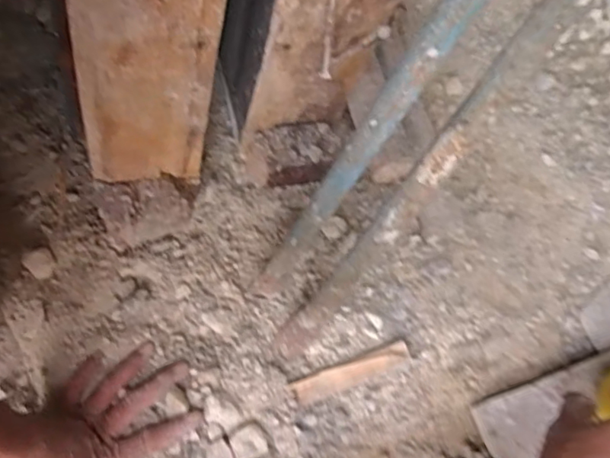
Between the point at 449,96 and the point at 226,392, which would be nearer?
the point at 226,392

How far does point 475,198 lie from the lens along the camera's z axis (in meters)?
0.588

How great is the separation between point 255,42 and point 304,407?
327mm

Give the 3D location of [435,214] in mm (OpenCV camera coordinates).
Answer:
(128, -14, 540)

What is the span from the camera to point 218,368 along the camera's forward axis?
524 millimetres

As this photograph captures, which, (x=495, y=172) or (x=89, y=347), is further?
(x=495, y=172)

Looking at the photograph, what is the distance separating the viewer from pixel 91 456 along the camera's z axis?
466 mm

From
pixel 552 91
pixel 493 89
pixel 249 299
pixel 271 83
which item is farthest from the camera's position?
pixel 552 91

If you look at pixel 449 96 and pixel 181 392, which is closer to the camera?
pixel 181 392

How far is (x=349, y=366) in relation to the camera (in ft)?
1.681

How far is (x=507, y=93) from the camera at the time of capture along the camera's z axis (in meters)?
0.260

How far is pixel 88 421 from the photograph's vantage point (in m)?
0.494

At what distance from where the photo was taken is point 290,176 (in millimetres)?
567

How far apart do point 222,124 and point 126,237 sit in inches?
6.91

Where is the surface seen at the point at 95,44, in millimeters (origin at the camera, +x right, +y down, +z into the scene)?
(-143, -126, 383)

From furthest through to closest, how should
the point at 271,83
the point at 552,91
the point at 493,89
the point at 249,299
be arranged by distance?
the point at 552,91
the point at 249,299
the point at 271,83
the point at 493,89

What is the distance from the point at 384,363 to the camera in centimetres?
50.8

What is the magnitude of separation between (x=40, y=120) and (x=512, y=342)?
0.546m

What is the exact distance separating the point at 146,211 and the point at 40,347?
16.8cm

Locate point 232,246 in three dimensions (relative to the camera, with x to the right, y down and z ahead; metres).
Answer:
(-0.075, 0.018, 0.576)

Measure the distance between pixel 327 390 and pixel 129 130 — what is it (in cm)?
29.1

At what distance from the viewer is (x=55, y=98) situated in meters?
0.636

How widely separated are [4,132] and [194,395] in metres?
0.351
